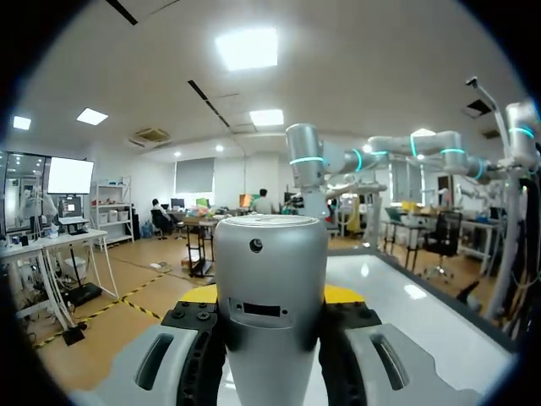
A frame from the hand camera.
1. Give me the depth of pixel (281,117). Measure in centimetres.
About 315.9 centimetres
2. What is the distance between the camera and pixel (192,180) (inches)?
About 194.8 inches
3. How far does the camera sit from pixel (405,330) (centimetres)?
About 20.9 centimetres
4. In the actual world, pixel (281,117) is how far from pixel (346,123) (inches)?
About 55.3 inches
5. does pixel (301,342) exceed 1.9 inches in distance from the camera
Yep
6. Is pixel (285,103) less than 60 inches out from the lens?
Nope
